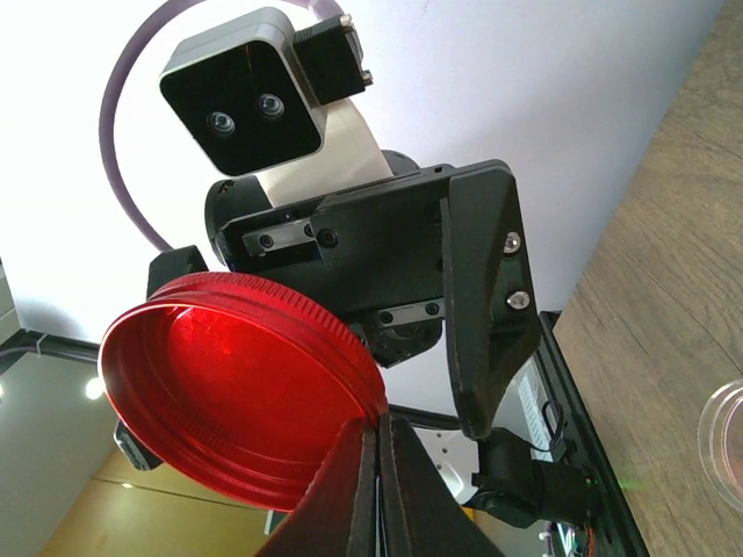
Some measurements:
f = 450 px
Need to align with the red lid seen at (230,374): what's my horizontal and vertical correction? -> left by 3.6 centimeters / up by 0.2 centimeters
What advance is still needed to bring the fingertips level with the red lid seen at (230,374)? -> 2.0 centimeters
